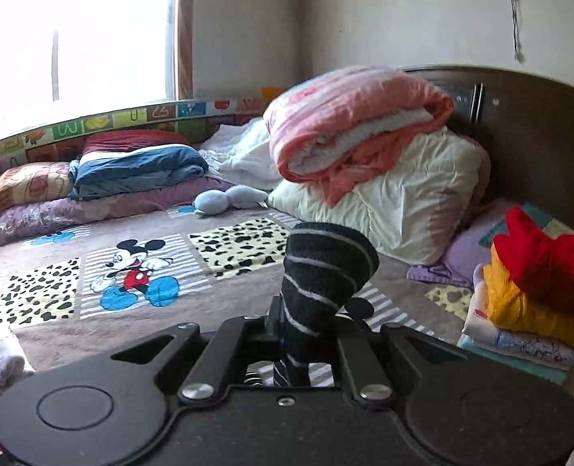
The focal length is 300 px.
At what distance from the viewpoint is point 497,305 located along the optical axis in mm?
292

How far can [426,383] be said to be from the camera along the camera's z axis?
0.058 meters

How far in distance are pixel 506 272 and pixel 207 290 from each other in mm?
526

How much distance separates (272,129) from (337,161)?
298 millimetres

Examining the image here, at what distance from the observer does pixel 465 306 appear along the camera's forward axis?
1.666ft

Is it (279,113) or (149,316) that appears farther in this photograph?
(279,113)

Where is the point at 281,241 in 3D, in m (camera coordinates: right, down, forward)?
(-0.015, 0.021, 0.776)

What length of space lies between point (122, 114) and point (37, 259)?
2.878ft

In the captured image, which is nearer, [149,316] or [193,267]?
[149,316]

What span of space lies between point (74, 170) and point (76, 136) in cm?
34.4

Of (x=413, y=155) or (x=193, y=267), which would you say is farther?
(x=413, y=155)

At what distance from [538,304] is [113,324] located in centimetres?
65.8

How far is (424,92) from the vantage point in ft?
2.523

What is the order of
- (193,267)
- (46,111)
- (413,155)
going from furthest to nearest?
(46,111)
(413,155)
(193,267)

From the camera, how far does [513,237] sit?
0.995 feet

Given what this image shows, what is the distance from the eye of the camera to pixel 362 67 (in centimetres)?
89.8

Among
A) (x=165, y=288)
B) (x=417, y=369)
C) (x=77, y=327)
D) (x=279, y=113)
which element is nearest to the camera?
(x=417, y=369)

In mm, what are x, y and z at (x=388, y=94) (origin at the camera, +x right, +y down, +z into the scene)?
(295, -403, 772)

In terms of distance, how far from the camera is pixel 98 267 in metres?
0.651

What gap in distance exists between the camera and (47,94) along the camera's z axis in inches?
41.79

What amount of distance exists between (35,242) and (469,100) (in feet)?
5.183

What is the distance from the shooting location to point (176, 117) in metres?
1.400

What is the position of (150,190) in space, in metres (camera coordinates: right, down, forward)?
(-0.519, -0.163, 1.053)
